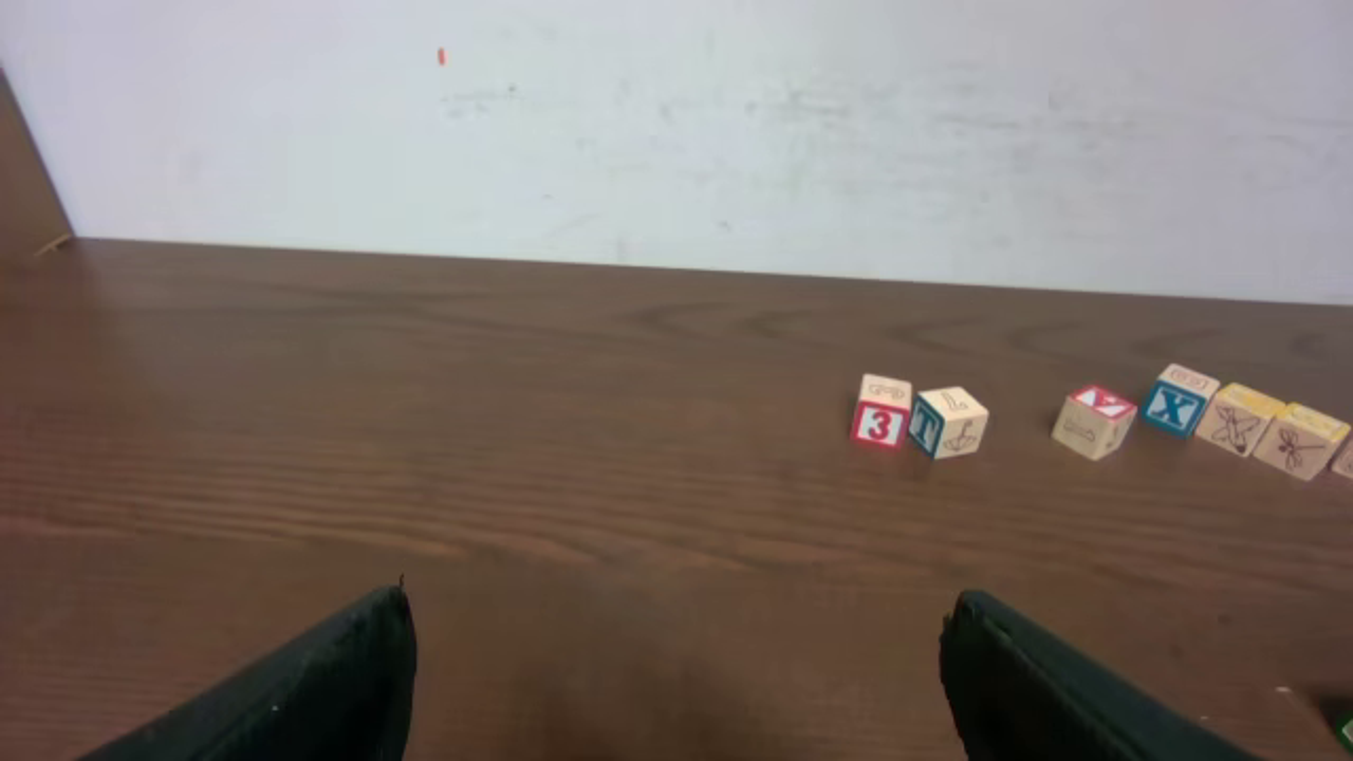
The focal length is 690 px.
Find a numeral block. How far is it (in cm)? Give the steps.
Position in the image: (1096, 415)
Edges: (1078, 453), (1108, 392)
Apparent span = √((1108 - 1078)² + (453 - 392)²) = 68 px
Actual span ≈ 4.0 cm
Depth = focal length · actual span / apparent span = 690 · 4.0 / 68 = 40.6 cm
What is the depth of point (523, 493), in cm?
36.2
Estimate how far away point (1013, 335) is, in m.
0.538
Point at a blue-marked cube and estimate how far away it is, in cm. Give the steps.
Position in the image: (1180, 392)
Edges: (1162, 428), (1193, 372)
Apparent span = √((1193 - 1162)² + (428 - 372)²) = 64 px
Actual span ≈ 3.9 cm
Depth = focal length · actual span / apparent span = 690 · 3.9 / 64 = 42.0 cm
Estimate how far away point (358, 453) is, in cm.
38.4
